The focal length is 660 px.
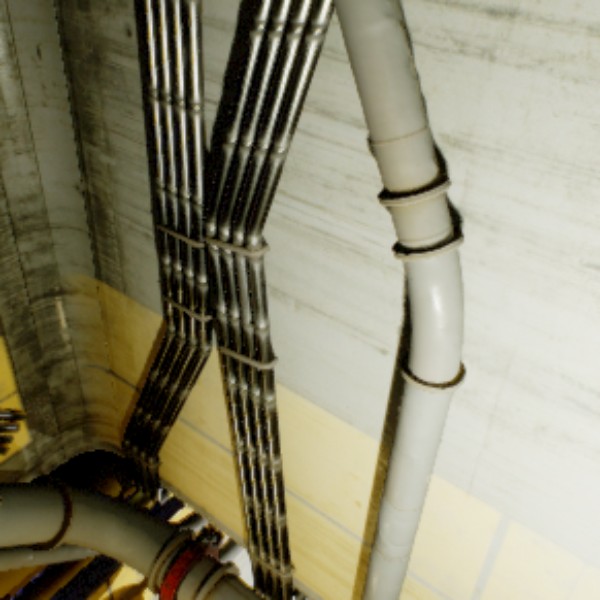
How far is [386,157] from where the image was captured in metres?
2.83

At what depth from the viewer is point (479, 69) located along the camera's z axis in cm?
270

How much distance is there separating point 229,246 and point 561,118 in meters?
1.98

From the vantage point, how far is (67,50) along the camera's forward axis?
4.21m

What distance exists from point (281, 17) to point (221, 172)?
97cm

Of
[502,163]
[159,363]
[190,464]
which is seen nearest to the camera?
[502,163]

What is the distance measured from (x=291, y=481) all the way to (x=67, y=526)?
7.26 ft

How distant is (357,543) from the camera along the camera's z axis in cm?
487

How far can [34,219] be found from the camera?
505 centimetres

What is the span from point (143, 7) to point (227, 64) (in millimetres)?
565

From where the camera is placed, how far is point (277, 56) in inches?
122

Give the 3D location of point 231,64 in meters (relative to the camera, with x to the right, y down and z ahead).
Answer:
(-0.37, -1.26, 3.45)

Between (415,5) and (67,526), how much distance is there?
201 inches

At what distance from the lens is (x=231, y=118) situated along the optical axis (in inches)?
135

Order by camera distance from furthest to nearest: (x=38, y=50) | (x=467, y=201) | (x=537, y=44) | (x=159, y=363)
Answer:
(x=159, y=363) → (x=38, y=50) → (x=467, y=201) → (x=537, y=44)

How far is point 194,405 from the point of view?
537cm

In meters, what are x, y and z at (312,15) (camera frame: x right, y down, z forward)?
(0.05, -1.26, 2.86)

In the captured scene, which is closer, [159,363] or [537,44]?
[537,44]

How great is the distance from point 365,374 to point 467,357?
0.71 meters

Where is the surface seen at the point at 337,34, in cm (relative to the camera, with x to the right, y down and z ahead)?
(16, -123, 300)

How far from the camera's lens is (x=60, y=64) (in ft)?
14.1

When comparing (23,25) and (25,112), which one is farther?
(25,112)

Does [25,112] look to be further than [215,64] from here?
Yes
